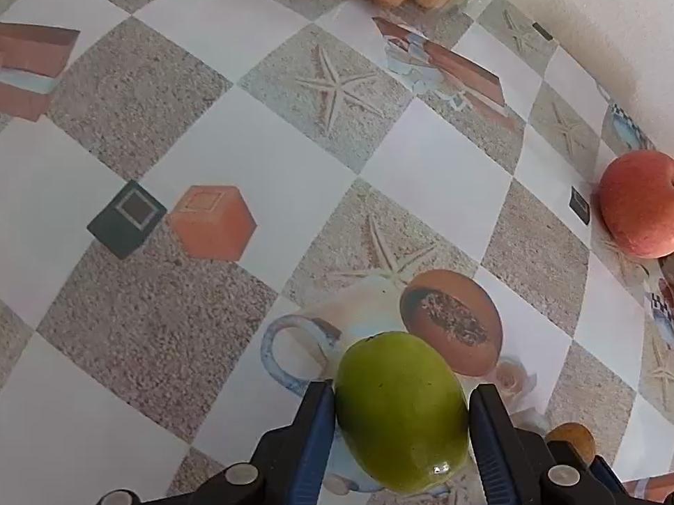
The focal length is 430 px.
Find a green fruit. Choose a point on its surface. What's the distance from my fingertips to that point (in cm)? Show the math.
Where the fingertips would meet: at (396, 392), depth ~ 13.1 cm
Green fruit: at (399, 398), depth ~ 10.7 cm
Forward = object depth - fingertip depth = 10.7 - 13.1 = -2.4 cm
Right of the fingertips ~ 0.1 cm
Down from the fingertips ~ -0.5 cm
Straight-line distance = sqrt(forward**2 + right**2 + down**2) = sqrt((-2.4)**2 + 0.1**2 + (-0.5)**2) = 2.5 cm
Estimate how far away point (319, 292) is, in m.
0.151
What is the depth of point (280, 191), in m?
0.153
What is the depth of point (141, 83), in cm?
13.4
